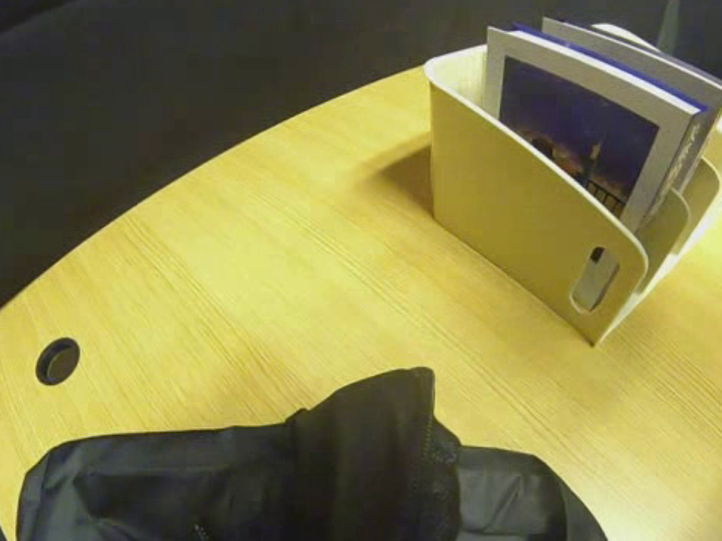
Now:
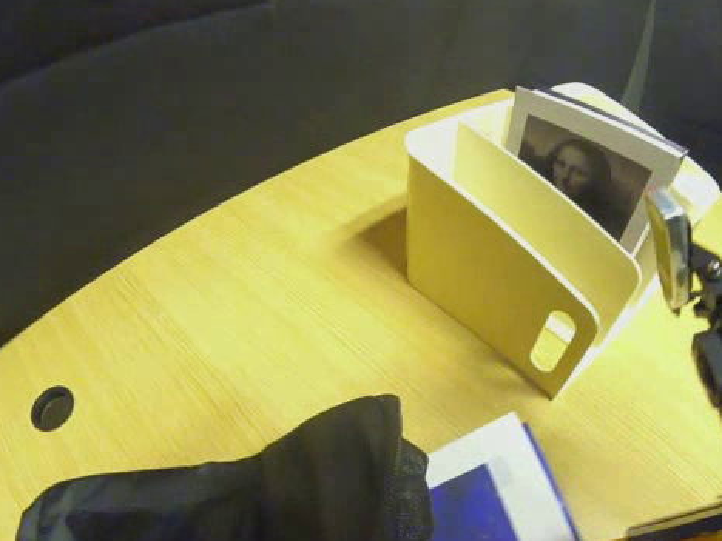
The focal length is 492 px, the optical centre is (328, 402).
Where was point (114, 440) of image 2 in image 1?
[122, 392]
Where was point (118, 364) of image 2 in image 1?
[126, 312]
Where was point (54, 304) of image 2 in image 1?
[61, 256]
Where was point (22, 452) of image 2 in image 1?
[27, 408]
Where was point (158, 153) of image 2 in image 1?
[161, 94]
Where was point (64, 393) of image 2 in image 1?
[70, 345]
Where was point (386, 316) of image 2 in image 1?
[413, 256]
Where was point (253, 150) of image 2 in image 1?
[265, 89]
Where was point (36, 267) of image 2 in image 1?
[39, 218]
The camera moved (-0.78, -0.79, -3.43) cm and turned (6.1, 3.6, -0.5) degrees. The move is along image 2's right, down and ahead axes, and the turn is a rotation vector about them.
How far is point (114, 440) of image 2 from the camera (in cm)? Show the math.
In image 1: (122, 392)
Lens distortion: too large to triangulate
Depth by eye ≈ 44.4 cm
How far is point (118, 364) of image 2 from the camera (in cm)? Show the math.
In image 1: (126, 312)
Lens distortion: too large to triangulate
Depth by eye ≈ 48.9 cm
